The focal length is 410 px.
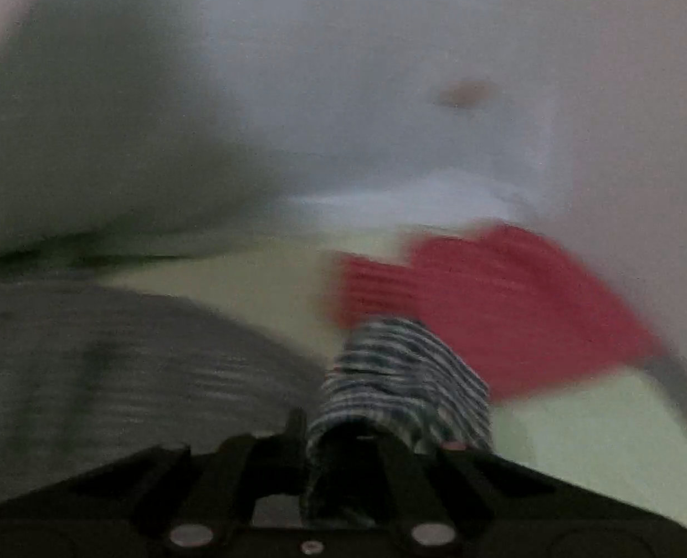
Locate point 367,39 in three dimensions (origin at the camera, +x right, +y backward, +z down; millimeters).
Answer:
(27, -361, -238)

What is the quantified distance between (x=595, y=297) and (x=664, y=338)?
0.098 metres

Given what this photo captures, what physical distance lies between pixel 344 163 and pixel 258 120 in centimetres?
11.0

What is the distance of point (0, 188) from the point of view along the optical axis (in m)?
0.304

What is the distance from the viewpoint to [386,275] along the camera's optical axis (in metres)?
0.370

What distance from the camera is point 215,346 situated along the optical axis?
0.984 feet

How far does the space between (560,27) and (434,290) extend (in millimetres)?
376

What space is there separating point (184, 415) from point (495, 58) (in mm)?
478

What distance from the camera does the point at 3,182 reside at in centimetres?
30.1

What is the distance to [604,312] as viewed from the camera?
30.9cm

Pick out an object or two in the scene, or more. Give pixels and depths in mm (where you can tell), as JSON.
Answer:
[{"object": "plaid shirt", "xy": [401, 373]}, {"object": "pale wall", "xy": [307, 68], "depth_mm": 363}, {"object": "red knitted garment", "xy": [500, 302], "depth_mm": 321}]

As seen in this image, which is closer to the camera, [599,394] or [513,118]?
[599,394]

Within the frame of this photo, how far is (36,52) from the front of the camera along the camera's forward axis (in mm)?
248

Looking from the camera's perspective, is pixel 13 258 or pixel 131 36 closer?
pixel 131 36

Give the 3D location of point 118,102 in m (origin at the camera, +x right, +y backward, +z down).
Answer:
(-0.200, -0.313, -0.166)

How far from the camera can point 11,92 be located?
0.254 metres

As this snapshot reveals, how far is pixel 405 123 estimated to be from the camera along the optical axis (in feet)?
1.437

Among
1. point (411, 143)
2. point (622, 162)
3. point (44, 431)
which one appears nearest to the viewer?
point (44, 431)
